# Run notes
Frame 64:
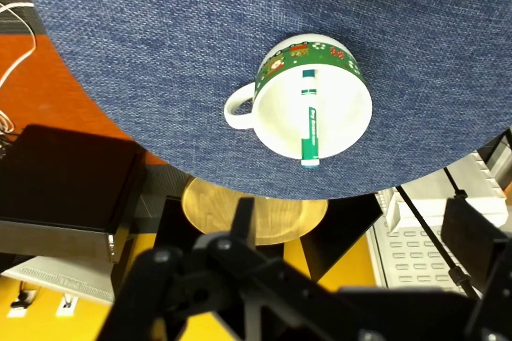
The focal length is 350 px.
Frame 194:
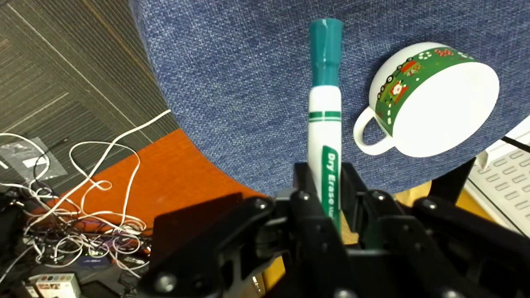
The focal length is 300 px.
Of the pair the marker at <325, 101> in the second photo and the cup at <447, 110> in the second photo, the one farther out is the cup.
